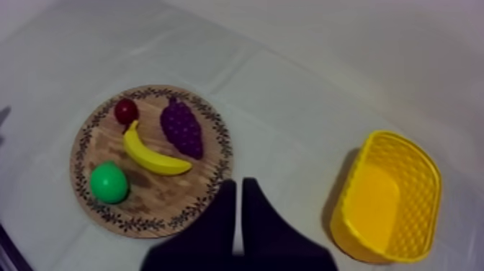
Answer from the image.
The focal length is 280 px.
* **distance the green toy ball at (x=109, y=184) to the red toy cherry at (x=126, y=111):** 15 centimetres.
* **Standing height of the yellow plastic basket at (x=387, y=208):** 11 centimetres.
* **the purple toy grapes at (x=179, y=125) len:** 11 centimetres.
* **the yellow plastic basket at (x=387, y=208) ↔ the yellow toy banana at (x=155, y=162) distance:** 43 centimetres.
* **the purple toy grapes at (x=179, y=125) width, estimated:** 6 centimetres.
